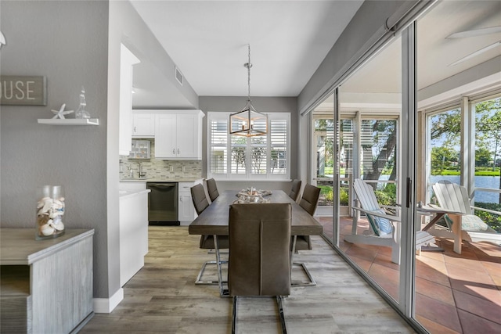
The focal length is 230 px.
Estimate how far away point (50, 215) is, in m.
1.591
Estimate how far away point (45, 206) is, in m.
1.587
